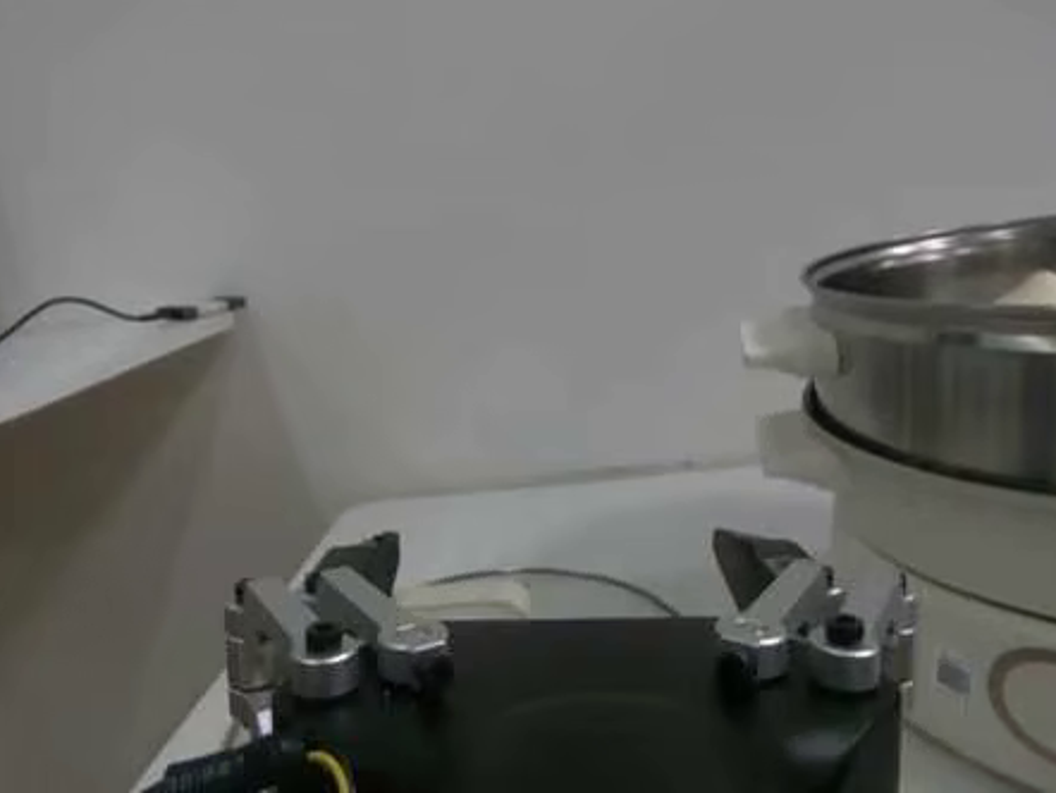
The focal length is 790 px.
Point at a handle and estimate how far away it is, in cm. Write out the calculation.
Location: (789, 345)
Edges: (741, 342), (835, 342)
Span in the image = 835 - 741 = 94 px
True span ≈ 4.5 cm
Distance from the camera = focal length · true span / span in the image = 790 · 4.5 / 94 = 37.8 cm
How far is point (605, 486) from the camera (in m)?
0.740
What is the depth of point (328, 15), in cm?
69.9
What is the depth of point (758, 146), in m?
0.684
